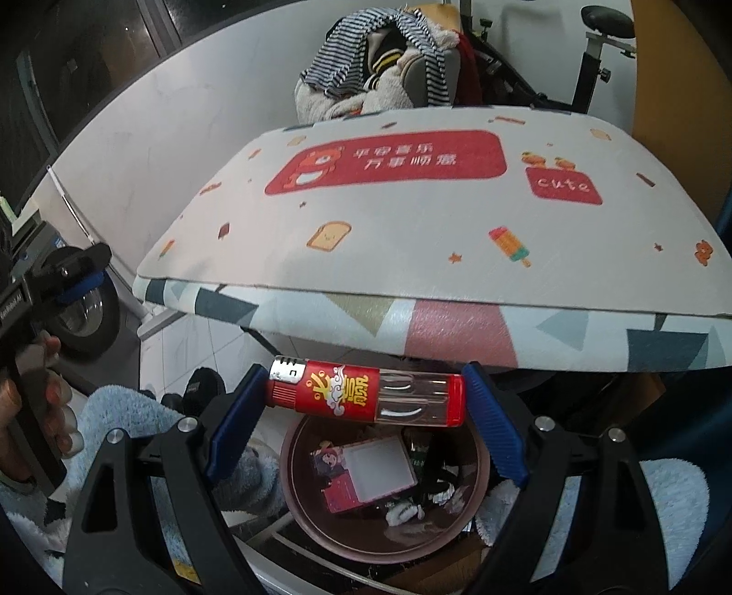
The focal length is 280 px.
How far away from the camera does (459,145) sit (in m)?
0.366

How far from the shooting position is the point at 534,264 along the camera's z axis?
20.8 centimetres

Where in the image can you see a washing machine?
(87, 316)

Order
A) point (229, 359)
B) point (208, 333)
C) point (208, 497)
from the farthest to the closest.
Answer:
point (208, 333) → point (229, 359) → point (208, 497)

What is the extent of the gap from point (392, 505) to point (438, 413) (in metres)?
0.420

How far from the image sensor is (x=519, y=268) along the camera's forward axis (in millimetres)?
210

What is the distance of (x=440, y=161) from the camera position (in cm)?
34.6

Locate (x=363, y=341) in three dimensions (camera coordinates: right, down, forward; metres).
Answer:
(-0.003, 0.038, 0.223)

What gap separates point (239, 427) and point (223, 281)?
0.270 m

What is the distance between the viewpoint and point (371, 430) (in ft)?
1.468

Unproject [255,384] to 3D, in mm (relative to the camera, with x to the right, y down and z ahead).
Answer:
(-43, 35, 100)

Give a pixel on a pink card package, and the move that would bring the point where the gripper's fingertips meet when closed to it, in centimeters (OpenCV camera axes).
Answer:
[366,476], offset (-0.1, 23.4, 22.5)

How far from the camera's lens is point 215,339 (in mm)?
949

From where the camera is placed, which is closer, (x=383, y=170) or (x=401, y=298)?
(x=401, y=298)

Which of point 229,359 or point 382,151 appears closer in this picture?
point 382,151

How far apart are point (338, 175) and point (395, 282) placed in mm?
234

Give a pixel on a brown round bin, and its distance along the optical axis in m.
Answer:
[293, 462], 0.314 m

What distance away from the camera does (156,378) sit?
0.912 m

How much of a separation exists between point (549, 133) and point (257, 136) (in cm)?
111.2

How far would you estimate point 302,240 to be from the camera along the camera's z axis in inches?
12.22
